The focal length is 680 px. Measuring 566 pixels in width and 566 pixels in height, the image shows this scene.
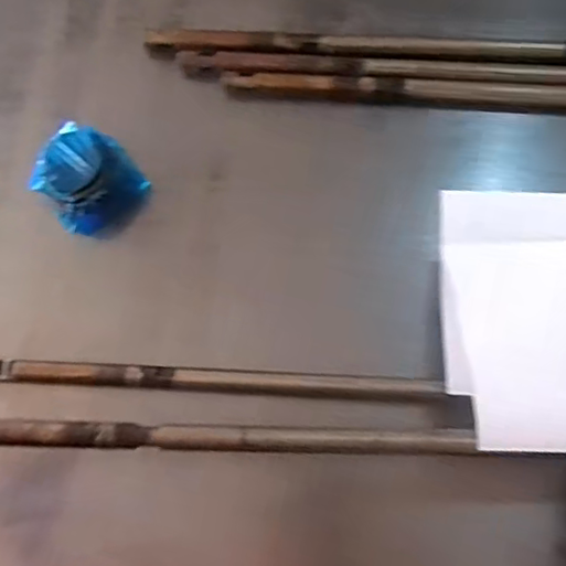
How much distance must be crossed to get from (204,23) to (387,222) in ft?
0.743

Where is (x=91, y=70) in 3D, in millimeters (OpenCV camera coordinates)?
(-170, -187, 594)

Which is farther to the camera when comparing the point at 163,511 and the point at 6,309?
the point at 6,309

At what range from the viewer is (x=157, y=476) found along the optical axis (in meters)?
0.500

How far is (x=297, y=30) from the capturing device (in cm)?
58.2

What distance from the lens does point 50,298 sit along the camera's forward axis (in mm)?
560

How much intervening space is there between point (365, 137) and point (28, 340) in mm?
322

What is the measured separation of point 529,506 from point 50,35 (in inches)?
21.99

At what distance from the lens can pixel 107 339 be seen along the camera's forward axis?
1.812 ft

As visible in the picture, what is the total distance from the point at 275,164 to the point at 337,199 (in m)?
0.056

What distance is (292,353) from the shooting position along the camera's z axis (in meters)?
0.553

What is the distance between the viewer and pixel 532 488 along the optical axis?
0.534 metres

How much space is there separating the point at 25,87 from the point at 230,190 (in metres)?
0.211

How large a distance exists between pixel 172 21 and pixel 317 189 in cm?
19.3

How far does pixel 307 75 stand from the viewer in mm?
553

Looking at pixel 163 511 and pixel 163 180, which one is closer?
pixel 163 511

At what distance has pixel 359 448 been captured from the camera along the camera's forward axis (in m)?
0.421

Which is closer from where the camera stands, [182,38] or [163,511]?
[163,511]

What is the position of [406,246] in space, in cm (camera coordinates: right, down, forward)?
(9.9, -2.9, 56.6)

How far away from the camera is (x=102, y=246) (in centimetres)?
55.7

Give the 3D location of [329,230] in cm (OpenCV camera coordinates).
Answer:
(3.6, -4.2, 55.3)
